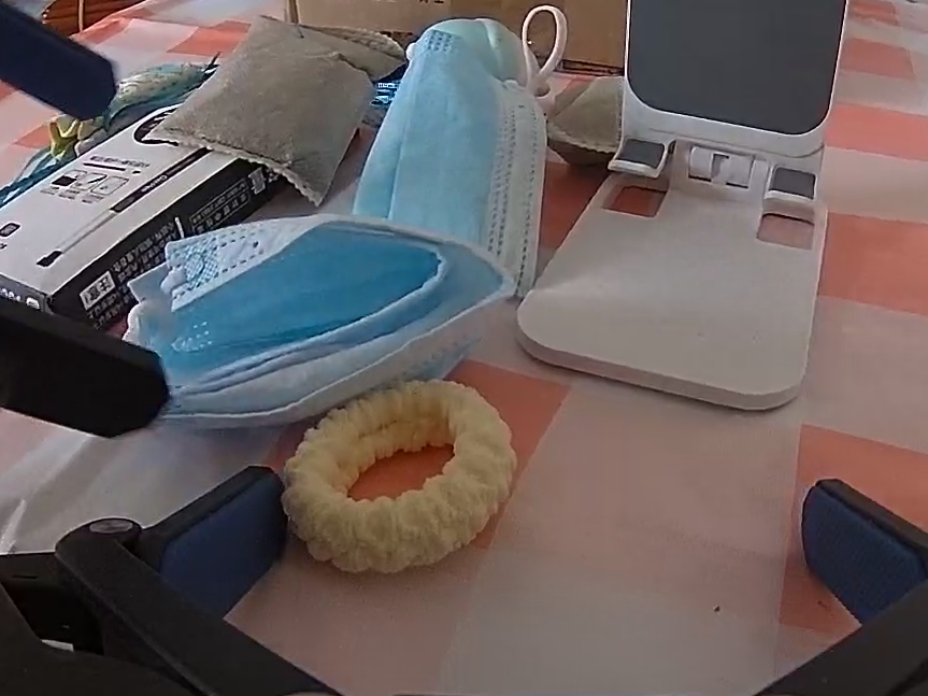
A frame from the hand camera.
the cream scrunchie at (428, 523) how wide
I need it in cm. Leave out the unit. 4.5
